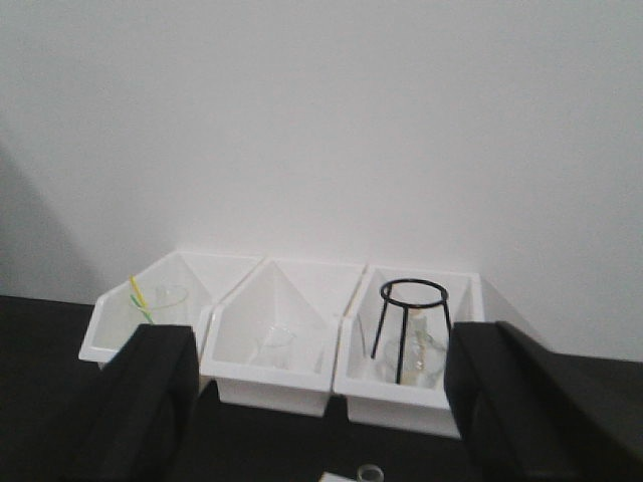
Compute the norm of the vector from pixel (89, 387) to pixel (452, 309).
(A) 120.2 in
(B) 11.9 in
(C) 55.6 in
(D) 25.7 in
(D)
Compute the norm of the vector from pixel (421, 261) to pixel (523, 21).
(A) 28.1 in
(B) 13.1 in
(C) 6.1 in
(B)
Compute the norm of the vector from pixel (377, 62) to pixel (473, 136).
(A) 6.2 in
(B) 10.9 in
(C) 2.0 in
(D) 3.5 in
(A)
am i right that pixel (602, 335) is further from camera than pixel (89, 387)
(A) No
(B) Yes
(B)
